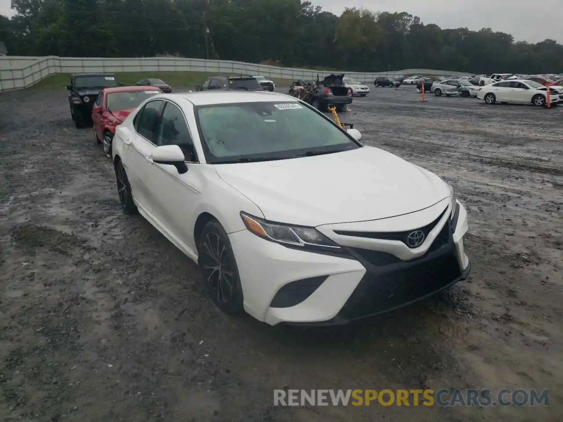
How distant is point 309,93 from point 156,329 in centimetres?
2049

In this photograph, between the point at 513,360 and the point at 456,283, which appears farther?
the point at 456,283

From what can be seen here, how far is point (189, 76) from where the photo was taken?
179 ft

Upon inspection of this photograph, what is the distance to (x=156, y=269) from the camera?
4699 millimetres

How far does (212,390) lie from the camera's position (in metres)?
2.95

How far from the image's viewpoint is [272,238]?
10.2 feet

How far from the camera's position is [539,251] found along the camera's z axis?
16.1 ft

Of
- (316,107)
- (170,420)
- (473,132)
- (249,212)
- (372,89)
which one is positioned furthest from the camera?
(372,89)

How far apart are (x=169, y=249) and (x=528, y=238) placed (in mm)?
3939

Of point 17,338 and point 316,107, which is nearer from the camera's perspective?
point 17,338

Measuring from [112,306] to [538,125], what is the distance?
1601cm

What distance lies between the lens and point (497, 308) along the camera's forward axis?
12.5 ft

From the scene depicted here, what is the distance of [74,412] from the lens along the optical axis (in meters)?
2.78

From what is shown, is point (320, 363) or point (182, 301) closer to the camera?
point (320, 363)

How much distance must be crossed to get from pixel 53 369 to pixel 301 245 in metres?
1.83

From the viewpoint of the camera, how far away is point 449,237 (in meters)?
3.40

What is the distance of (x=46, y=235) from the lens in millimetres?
5688

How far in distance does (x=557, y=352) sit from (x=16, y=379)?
355cm

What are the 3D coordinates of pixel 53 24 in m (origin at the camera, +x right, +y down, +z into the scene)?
(-34.62, -28.40, 73.31)

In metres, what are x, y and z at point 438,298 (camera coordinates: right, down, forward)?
(1.29, 0.72, 3.95)

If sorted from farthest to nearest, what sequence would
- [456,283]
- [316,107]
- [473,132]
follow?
[316,107]
[473,132]
[456,283]

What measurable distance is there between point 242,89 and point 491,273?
18.0 metres

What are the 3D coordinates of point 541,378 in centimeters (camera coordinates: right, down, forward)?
(160, 103, 297)
